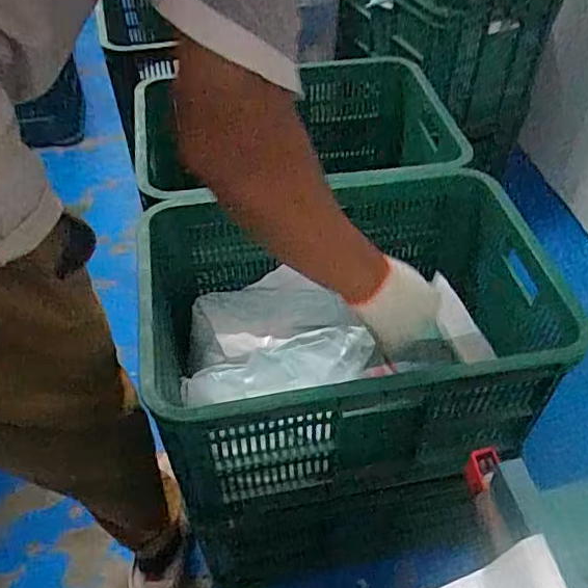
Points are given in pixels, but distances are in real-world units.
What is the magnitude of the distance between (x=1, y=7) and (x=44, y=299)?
22.1 centimetres

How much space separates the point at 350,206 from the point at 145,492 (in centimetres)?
52.1

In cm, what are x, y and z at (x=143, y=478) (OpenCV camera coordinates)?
(-20.1, 24.9, 80.2)

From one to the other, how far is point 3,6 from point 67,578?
1010mm

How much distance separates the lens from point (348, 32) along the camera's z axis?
1.64 m

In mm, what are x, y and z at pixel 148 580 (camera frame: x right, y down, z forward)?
(-250, 492, 1020)

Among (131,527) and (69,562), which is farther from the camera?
(69,562)

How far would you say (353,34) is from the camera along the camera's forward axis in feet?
5.32

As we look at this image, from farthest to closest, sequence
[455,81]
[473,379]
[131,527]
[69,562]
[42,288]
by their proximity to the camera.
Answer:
1. [455,81]
2. [69,562]
3. [131,527]
4. [473,379]
5. [42,288]

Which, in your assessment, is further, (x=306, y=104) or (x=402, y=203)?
(x=306, y=104)

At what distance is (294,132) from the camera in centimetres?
122.7

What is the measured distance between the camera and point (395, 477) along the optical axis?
0.81 metres

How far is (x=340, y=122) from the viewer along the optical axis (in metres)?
1.22

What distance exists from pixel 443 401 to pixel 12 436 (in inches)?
17.97

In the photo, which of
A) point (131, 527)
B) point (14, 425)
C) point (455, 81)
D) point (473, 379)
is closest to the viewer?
point (14, 425)

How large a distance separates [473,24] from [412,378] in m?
1.13

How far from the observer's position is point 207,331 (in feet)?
2.96

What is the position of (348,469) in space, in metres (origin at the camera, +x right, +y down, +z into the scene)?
(0.072, 0.229, 0.769)

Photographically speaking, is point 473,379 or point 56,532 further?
point 56,532

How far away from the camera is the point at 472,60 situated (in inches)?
59.01

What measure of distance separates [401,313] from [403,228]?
0.32 m

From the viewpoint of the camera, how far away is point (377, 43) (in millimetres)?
1629

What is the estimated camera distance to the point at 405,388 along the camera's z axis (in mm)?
637
